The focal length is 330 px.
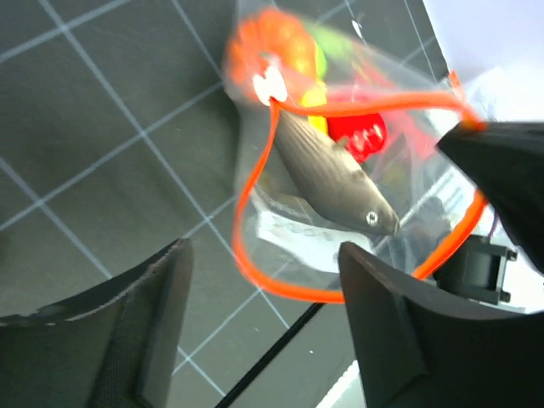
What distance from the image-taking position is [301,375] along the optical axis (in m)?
0.436

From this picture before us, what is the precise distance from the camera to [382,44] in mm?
462

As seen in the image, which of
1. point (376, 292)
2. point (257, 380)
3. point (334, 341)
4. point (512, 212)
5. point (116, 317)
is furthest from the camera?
point (334, 341)

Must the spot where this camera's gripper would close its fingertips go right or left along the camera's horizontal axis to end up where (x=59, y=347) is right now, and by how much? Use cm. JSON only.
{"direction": "left", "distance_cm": 3.2}

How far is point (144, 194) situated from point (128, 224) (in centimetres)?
3.4

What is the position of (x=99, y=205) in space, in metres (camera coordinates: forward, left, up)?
(0.313, 0.164, 0.001)

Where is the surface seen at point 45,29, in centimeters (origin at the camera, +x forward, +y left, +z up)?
(28.3, 19.5, 15.1)

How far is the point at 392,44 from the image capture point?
0.472m

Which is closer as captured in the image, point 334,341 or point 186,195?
point 186,195

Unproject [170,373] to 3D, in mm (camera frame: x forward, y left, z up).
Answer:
(118, 36, -60)

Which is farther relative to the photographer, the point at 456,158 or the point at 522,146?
the point at 456,158

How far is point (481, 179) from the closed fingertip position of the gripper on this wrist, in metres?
0.108

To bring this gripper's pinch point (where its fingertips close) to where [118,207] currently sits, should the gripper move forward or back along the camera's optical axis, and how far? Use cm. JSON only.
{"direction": "forward", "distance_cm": 17.1}

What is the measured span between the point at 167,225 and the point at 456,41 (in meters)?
0.519

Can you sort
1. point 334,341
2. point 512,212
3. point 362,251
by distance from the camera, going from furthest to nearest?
point 334,341
point 512,212
point 362,251

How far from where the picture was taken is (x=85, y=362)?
0.063 meters

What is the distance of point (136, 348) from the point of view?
87 millimetres

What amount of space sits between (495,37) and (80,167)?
0.598 m

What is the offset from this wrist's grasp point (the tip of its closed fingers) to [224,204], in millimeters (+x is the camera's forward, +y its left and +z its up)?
(223, 50, 20)

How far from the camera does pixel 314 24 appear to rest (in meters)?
0.408

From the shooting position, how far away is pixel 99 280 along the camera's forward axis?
31.7 cm

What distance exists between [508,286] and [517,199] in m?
0.275

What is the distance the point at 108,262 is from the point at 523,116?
2.174ft

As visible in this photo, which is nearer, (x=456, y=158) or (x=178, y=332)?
(x=178, y=332)

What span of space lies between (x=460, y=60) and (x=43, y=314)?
25.02 inches

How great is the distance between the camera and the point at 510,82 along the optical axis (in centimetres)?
53.3

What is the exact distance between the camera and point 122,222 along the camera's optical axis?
32.3cm
